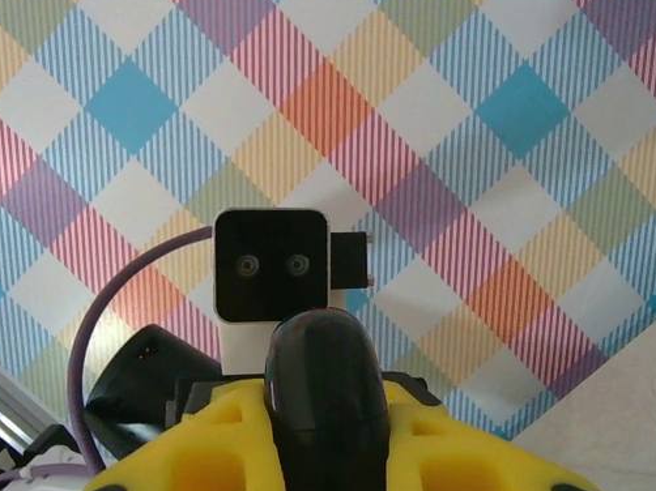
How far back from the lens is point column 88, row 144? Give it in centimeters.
Approx. 65.3 cm

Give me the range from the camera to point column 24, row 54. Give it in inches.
Approx. 24.8 in

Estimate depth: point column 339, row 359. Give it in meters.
Approx. 0.080 m

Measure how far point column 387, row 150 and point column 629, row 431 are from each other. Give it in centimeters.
Approx. 41.2 cm

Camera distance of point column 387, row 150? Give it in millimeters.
Approx. 648 mm

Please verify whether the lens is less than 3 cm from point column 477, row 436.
No

